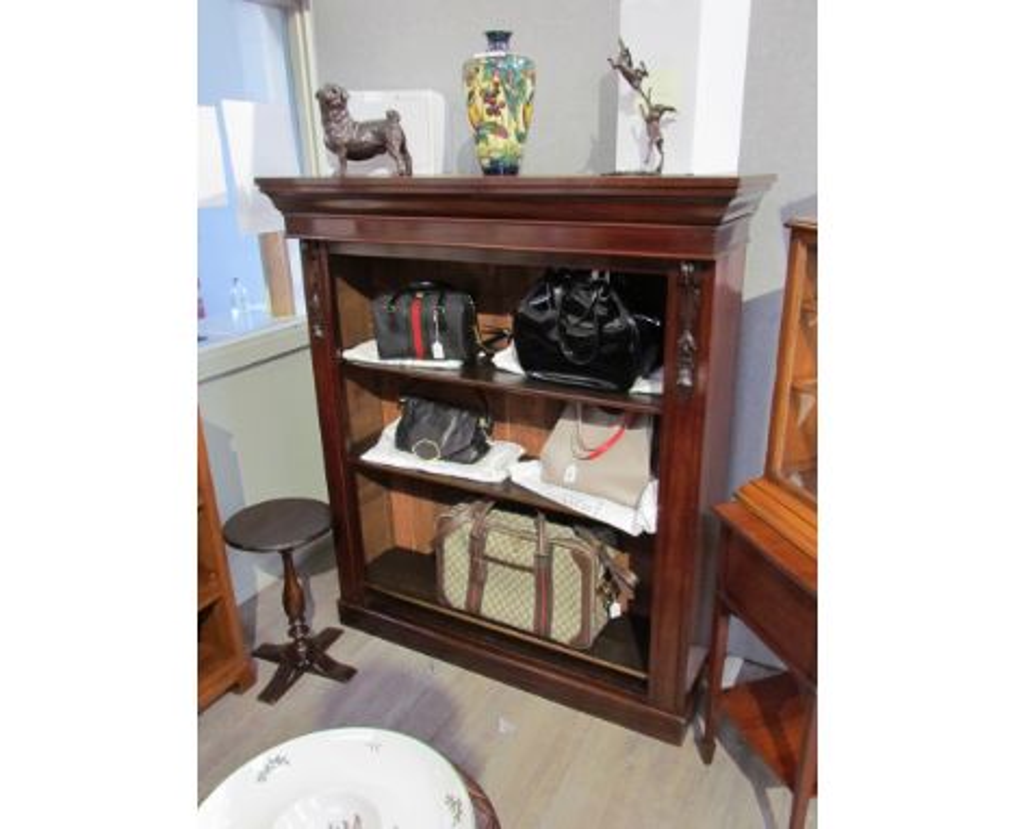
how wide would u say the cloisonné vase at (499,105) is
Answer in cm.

around 13.3 centimetres

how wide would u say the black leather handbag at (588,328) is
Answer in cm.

around 31.4 centimetres

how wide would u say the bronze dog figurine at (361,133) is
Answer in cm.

around 26.3 centimetres

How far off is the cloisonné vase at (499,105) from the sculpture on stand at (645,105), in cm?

around 30.4 centimetres

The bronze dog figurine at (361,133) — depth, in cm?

around 206.4 centimetres

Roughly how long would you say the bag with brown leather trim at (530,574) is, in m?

around 0.504 metres

